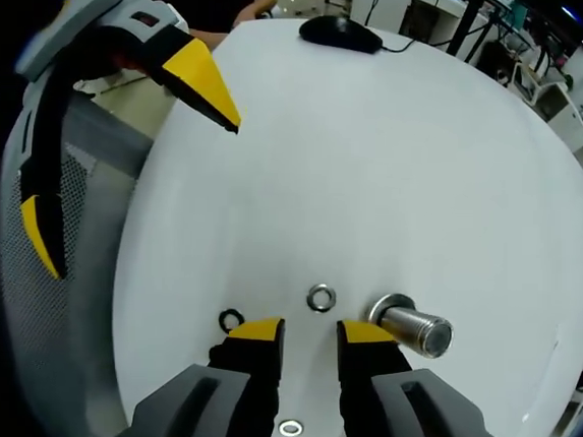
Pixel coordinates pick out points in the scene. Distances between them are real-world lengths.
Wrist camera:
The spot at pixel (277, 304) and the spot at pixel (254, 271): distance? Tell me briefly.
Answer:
Just about 2.6 centimeters.
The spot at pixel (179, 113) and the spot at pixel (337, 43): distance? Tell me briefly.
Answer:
Just about 20.6 centimeters.
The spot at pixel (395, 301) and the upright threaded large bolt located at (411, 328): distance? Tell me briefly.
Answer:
Just about 3.8 centimeters.
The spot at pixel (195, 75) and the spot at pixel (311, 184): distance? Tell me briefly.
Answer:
Just about 10.8 centimeters.
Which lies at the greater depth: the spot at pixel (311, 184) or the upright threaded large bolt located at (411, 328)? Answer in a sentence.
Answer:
That would be the spot at pixel (311, 184).
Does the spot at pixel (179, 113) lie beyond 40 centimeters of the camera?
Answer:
no
